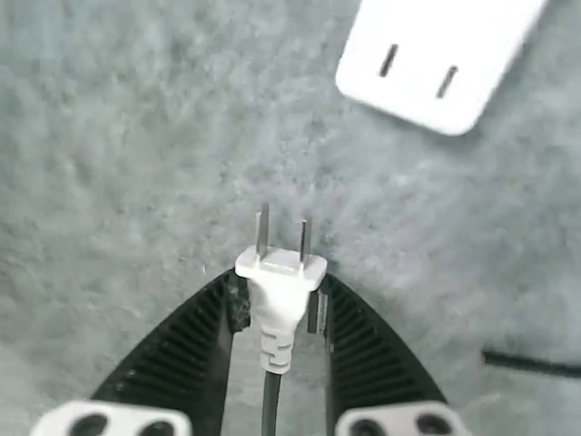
The z-distance from the camera to the two-prong plug at [280, 277] is 108 mm.
Of the outlet socket at [435, 59] and pixel [426, 134], the shallower in depth is the outlet socket at [435, 59].
From the viewpoint of this photo, pixel [432, 142] is 101 mm away.
Pixel [192, 36] is at a depth of 102 mm.
